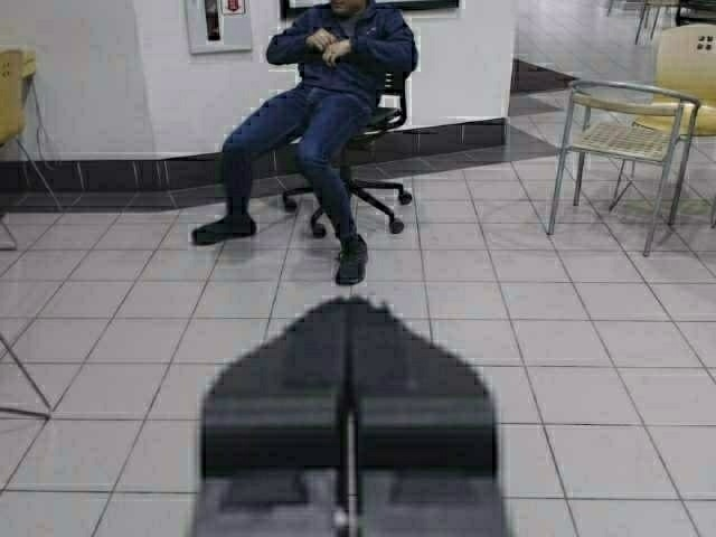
Q1. What distance separates the point at (555, 215) from the camera? No need to be exact. Answer in a sentence.
A1. The camera sees the point at (555, 215) at a depth of 2.9 m.

Q2. Depth of the point at (189, 291) from the viewer? No need to be exact. Answer in a sentence.
A2. From where the picture was taken, the point at (189, 291) is about 2.6 m away.

Q3. what is distance of the point at (637, 418) to the camera
No need to be exact. Tell me briefly.
A3. The point at (637, 418) sits 2.0 m from the camera.

Q4. What distance is the point at (219, 222) from the camera at? No need to be exact. Answer in a sentence.
A4. The z-distance from the camera to the point at (219, 222) is 2.9 m.

Q5. Tell me how far it is between the point at (189, 291) and the point at (555, 215). No need to be exact. Answer in a sentence.
A5. From the point at (189, 291) to the point at (555, 215) it is 1.4 m.

Q6. Depth to the point at (210, 311), please. No need to be exact. Tell me briefly.
A6. The depth at the point at (210, 311) is 2.5 m.

Q7. Now find how far the point at (210, 311) is from the point at (219, 222). No need to be exact. Answer in a sentence.
A7. The distance separating the point at (219, 222) and the point at (210, 311) is roughly 0.6 m.

